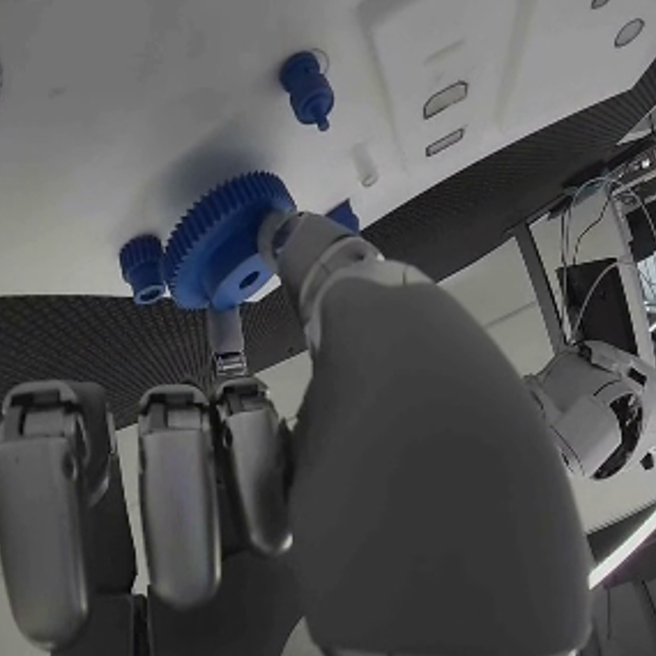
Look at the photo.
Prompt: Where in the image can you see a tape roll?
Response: Can't see any tape roll

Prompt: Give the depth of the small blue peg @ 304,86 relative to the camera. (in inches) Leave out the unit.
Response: 3.6

